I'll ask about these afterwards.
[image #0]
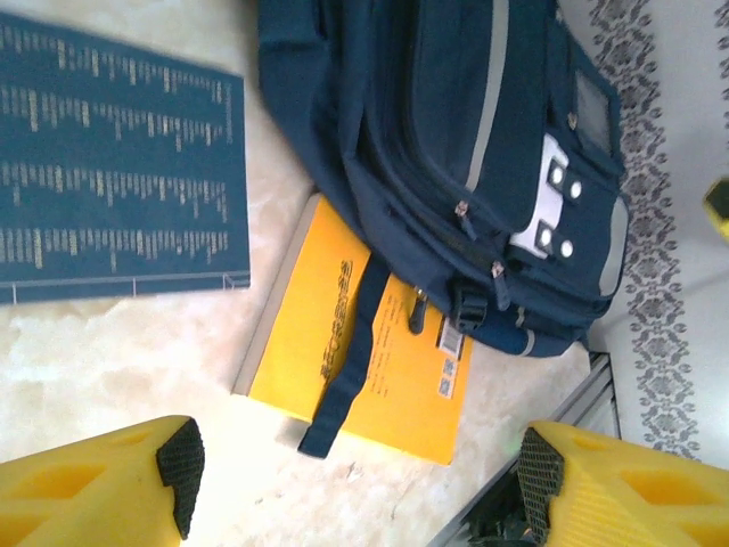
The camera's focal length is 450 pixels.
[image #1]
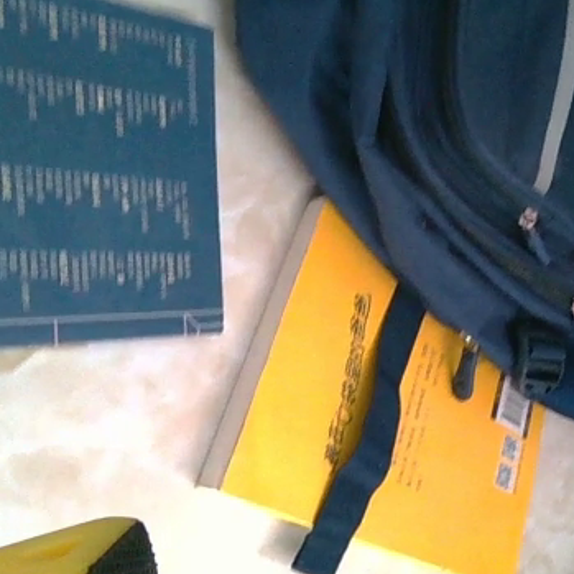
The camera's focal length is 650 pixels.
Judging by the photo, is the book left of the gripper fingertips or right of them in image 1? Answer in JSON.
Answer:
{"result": "left"}
